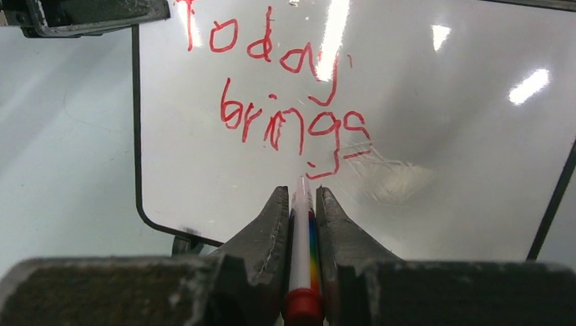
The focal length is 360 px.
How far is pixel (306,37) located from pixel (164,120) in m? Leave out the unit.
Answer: 0.122
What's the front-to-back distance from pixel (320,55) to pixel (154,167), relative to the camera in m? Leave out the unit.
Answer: 0.060
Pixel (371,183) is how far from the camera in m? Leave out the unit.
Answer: 0.243
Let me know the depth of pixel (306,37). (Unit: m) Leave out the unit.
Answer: 0.224
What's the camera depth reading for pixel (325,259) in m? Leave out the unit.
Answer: 0.080
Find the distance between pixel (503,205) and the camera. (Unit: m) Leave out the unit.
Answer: 0.223
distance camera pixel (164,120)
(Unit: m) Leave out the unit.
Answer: 0.270
